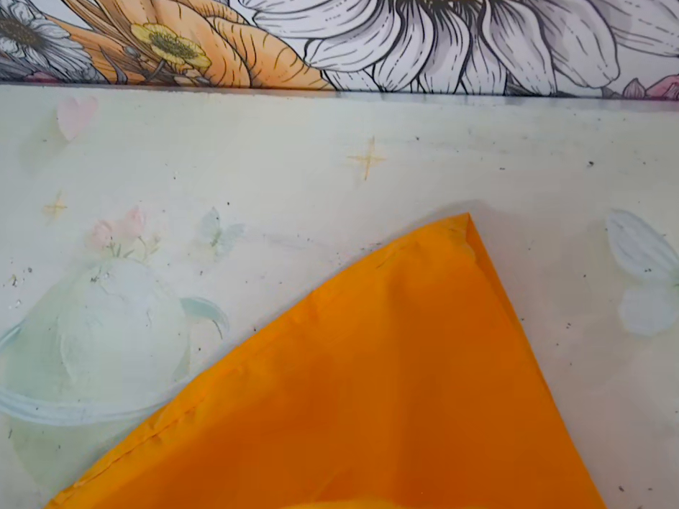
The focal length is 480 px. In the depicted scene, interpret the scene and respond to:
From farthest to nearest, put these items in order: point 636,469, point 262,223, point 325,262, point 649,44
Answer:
point 262,223 > point 325,262 > point 649,44 > point 636,469

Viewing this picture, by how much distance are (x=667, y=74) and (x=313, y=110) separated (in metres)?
0.280

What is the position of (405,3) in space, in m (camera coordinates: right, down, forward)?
(0.047, -0.156, 0.328)

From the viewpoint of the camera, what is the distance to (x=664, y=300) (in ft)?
0.959

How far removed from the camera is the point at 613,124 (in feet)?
1.093

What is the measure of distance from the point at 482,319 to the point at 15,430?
0.430 m

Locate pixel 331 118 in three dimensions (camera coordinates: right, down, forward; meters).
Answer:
(-0.003, -0.109, 0.430)

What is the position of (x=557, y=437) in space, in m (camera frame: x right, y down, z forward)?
(0.140, 0.110, 0.286)

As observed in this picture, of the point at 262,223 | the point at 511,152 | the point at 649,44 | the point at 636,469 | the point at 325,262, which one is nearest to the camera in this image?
the point at 636,469

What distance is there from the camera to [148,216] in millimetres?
481

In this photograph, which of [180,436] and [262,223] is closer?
[180,436]

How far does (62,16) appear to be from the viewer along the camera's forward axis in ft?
1.537

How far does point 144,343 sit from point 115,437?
0.076 metres

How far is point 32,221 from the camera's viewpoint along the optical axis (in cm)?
53.7

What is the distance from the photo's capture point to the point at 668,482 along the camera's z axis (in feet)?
0.877

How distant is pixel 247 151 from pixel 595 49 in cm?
29.5

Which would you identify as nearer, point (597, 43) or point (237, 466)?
point (597, 43)

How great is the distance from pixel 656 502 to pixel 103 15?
0.541 m

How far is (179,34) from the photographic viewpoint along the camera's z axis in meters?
0.445

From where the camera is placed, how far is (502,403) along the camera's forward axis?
0.998 feet

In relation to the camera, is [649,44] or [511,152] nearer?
[649,44]

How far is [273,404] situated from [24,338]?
0.283 metres

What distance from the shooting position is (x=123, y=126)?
523 millimetres
